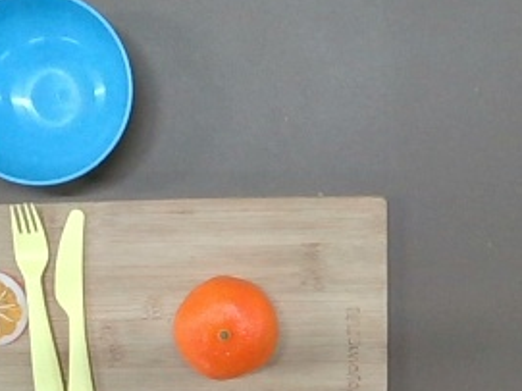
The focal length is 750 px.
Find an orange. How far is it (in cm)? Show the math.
Position in the image: (224, 318)
Opposite edges: (179, 351), (272, 304)
Span in the image = sqrt((272 - 179)^2 + (351 - 304)^2) = 104 px
Real span ≈ 7.3 cm
Depth = focal length * real span / span in the image = 750 * 7.3 / 104 = 52.6 cm
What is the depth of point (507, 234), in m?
0.572
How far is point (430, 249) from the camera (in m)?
0.575
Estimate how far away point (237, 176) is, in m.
0.572
